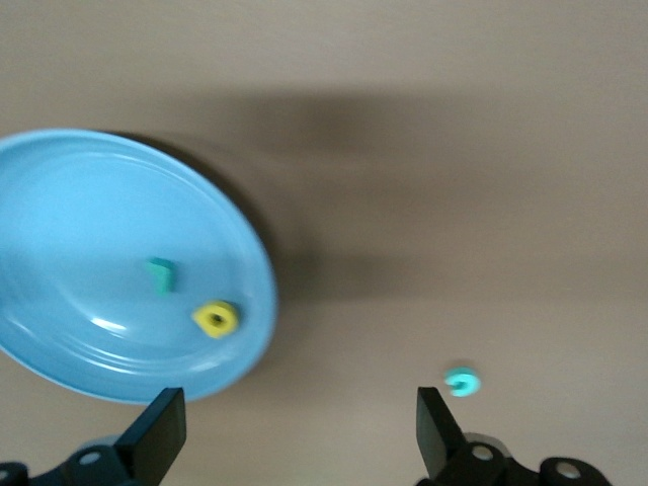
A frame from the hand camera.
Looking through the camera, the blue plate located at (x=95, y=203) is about 238 millimeters away.
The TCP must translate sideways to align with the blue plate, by 131 millimeters to the left.
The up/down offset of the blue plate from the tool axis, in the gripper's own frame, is 83 millimeters up.
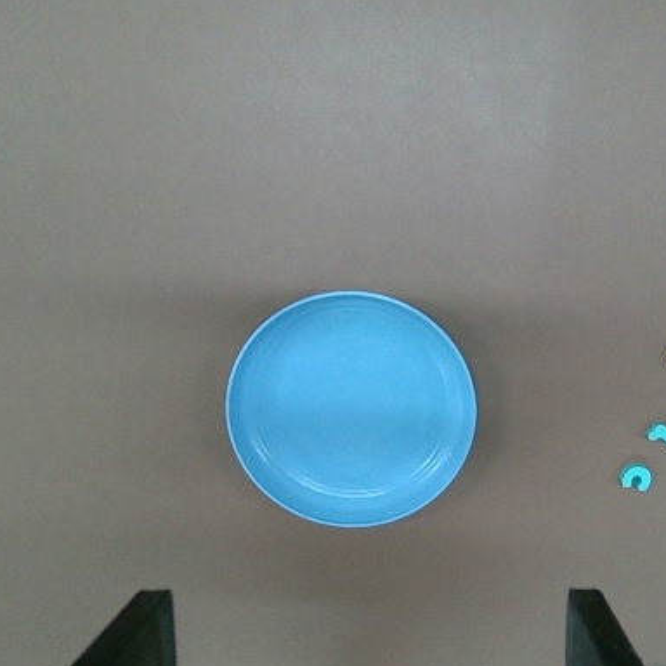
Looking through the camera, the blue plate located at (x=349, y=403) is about 554 millimeters away.
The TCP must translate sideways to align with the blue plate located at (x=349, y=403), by 44 millimeters to the left.
